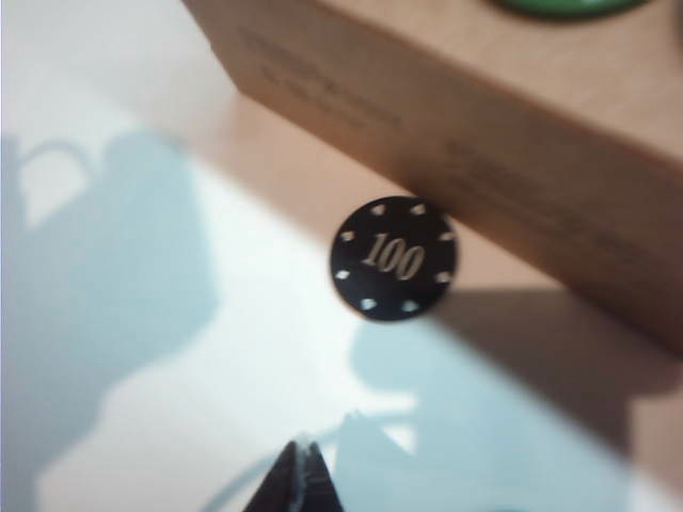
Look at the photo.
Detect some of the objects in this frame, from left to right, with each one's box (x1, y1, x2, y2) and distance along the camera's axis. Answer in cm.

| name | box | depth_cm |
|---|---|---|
| brown cardboard box | [186, 0, 683, 353] | 8.0 |
| black poker chip | [330, 196, 458, 320] | 14.3 |

